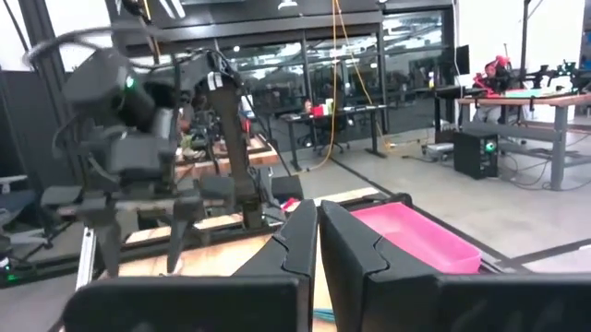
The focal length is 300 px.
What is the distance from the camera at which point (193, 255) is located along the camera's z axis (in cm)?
70.6

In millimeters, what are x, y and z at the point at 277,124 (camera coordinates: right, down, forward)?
(-257, -626, 4758)

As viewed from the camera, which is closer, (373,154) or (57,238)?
(57,238)

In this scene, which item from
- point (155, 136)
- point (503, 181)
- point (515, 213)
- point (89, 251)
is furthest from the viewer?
point (503, 181)

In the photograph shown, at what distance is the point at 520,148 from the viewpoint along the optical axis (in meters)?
3.178

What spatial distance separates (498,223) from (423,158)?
207.8 cm

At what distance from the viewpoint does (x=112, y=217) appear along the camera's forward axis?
0.315m

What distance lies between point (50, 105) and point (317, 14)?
15.106ft

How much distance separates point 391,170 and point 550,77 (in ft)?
6.464

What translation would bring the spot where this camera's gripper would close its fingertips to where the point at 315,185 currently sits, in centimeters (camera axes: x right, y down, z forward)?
(25.2, 25.2, 358.3)

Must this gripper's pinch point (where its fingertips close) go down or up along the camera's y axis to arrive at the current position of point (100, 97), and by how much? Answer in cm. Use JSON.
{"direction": "up", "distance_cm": 8.3}

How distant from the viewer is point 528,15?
3522mm

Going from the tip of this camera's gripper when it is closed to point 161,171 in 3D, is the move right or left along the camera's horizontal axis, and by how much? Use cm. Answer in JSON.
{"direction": "left", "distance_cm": 15.2}

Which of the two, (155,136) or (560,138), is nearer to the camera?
(155,136)

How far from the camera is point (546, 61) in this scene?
3453 mm

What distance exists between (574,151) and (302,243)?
4.042 meters

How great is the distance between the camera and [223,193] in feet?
1.171

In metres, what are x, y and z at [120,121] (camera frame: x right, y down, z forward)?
(-0.181, -0.044, 0.313)

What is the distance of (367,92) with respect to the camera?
4.942 meters

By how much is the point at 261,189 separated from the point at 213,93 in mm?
266

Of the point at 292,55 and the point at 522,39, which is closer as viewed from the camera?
the point at 522,39

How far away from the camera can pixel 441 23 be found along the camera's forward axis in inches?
193.43

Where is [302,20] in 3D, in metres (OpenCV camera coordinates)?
(0.131, -2.178, 4.569)

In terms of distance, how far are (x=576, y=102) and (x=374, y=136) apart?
261.0 cm

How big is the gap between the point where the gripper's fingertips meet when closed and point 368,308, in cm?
5.0

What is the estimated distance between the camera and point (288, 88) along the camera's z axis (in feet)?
15.724

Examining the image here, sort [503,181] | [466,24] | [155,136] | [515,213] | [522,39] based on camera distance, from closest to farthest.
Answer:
[155,136], [515,213], [503,181], [522,39], [466,24]
